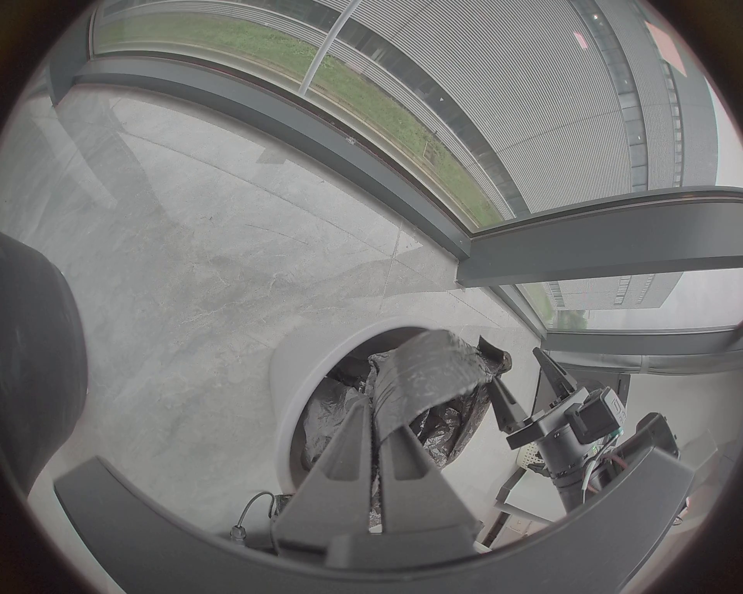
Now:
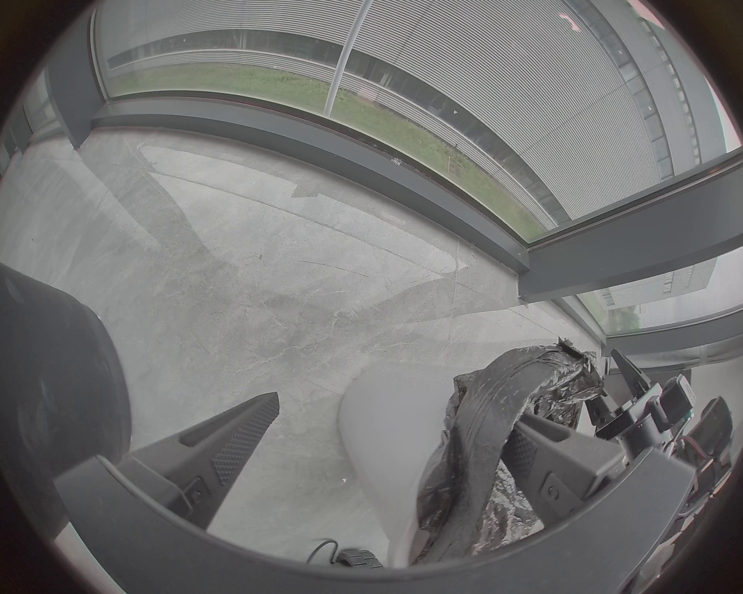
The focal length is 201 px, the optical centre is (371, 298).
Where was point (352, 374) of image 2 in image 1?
[285, 331]
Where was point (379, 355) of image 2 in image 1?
[311, 316]
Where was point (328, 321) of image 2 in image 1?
[266, 281]
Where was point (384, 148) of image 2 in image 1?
[342, 127]
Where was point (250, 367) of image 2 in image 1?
[194, 319]
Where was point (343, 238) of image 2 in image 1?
[288, 207]
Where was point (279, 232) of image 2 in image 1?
[230, 197]
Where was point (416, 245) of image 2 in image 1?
[359, 221]
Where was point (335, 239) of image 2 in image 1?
[281, 207]
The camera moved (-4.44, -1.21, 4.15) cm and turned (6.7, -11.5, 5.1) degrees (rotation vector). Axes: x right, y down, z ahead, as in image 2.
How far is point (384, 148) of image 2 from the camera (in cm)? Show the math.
In image 1: (342, 127)
Lens distortion: too large to triangulate
Depth ≈ 34.6 cm
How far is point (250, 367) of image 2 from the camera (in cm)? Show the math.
In image 1: (194, 319)
Lens distortion: too large to triangulate
Depth ≈ 25.1 cm
